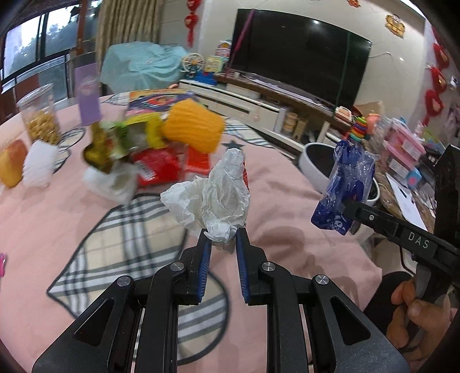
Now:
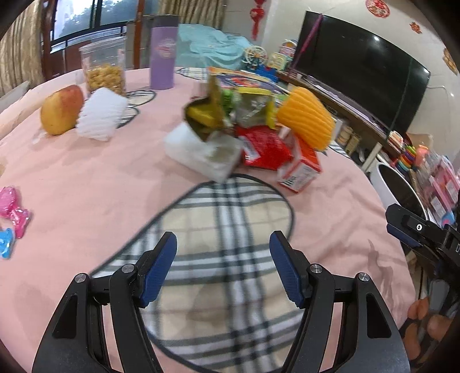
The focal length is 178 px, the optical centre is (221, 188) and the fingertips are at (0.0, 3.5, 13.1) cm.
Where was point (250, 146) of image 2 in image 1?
[145, 167]
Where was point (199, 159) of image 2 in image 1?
[105, 190]
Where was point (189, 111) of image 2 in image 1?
[86, 155]
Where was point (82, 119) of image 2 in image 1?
[26, 172]
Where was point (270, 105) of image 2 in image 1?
[152, 127]
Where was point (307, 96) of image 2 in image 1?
[187, 109]
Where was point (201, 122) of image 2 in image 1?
[95, 162]
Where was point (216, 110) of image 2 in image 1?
[101, 150]
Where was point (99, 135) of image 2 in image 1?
[40, 183]
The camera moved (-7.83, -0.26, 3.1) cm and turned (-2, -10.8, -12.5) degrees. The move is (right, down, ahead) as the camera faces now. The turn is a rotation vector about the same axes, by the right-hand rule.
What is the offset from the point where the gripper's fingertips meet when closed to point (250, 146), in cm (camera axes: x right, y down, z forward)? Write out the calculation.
Same point in image 1: (145, 167)
Lens distortion: too large to triangulate
Estimated depth ≈ 18.9 cm
Right of the camera ≈ 3.2 cm
Down from the camera ≈ -4.7 cm
From the fingertips = (right, down, depth) - fingertips = (3.2, -4.7, 18.9) - (0.0, 3.5, 13.1) = (3.2, -8.2, 5.8) cm
Would closing now pinch that exact spot? no
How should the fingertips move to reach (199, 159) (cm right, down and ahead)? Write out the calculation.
Same point in image 1: (105, 190)
Lens distortion: too large to triangulate
Estimated depth ≈ 17.5 cm
Right of the camera = (x - centre x) * depth / focal length = (199 - 221) * 17.5 / 178 = -2.2 cm
Down from the camera = (y - centre y) * depth / focal length = (159 - 188) * 17.5 / 178 = -2.9 cm
From the fingertips = (right, down, depth) - fingertips = (-2.2, -2.9, 17.5) - (0.0, 3.5, 13.1) = (-2.2, -6.4, 4.4) cm
Would closing now pinch that exact spot? no
